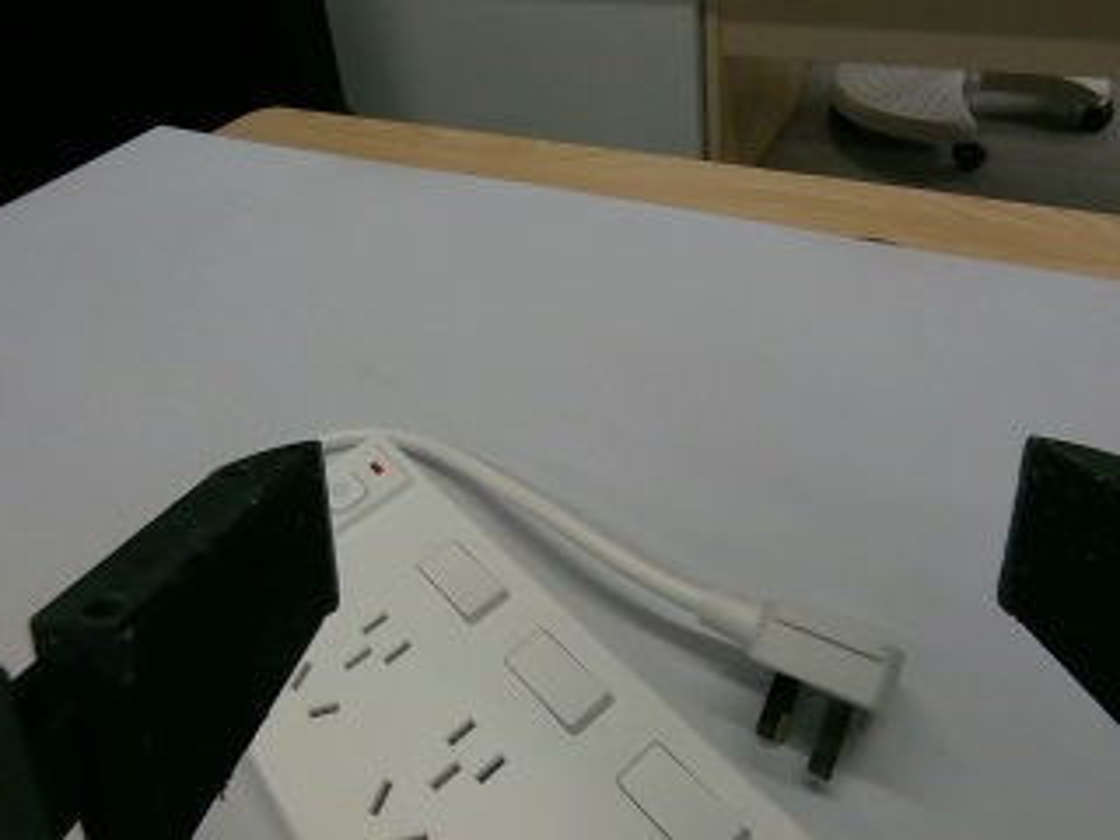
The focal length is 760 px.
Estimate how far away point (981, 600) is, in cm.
22.8
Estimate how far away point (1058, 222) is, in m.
0.407
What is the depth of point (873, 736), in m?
0.203
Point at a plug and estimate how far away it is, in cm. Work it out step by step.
Pixel: (827, 652)
Opposite edges: (765, 736), (849, 619)
Apparent size = √((849 − 765)² + (736 − 619)²) = 144 px
Real size ≈ 3.7 cm
Distance from the camera = focal length × real size / apparent size = 760 × 3.7 / 144 = 19.5 cm
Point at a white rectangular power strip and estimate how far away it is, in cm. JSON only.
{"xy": [463, 726], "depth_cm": 19.0}
